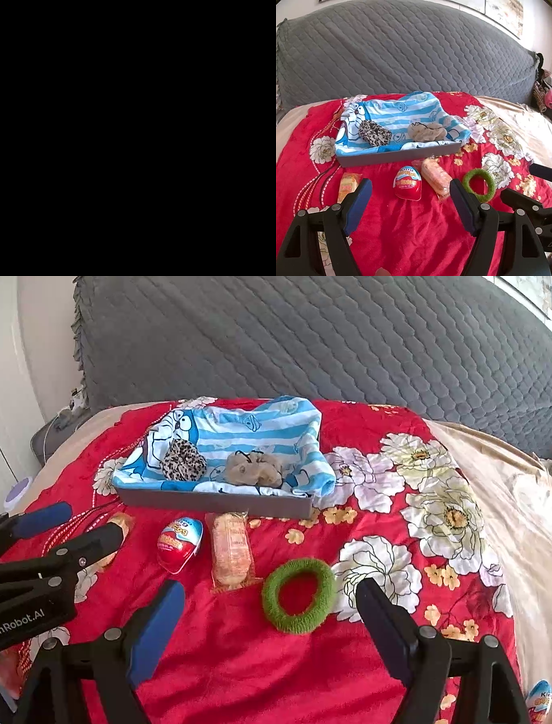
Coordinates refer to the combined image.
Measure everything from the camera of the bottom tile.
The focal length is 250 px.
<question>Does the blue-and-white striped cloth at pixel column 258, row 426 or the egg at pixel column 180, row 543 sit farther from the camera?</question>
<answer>the blue-and-white striped cloth</answer>
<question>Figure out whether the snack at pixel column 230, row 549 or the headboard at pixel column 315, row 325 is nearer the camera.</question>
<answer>the snack</answer>
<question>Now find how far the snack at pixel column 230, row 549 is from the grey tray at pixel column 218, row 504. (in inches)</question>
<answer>3.2 inches</answer>
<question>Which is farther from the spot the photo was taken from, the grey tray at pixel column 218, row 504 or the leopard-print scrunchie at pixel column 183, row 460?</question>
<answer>the leopard-print scrunchie</answer>
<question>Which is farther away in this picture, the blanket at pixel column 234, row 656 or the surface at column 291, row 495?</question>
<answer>the surface at column 291, row 495</answer>
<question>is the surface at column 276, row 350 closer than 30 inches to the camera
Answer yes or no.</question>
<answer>yes</answer>
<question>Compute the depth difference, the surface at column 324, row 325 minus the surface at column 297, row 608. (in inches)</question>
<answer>12.0 inches</answer>
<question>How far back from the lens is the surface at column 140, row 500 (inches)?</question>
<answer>13.1 inches</answer>
